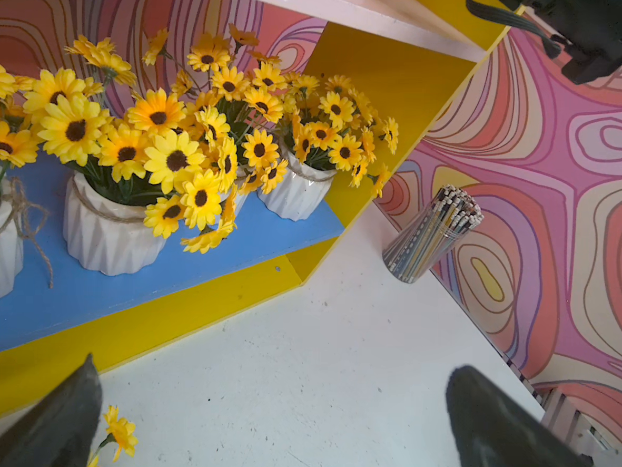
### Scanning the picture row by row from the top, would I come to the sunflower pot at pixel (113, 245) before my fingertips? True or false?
true

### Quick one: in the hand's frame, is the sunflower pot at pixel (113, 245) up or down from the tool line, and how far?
down by 8.2 cm

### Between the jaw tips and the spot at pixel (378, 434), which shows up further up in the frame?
the jaw tips

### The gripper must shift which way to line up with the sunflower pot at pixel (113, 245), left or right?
left

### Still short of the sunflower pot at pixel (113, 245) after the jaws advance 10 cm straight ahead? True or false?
true

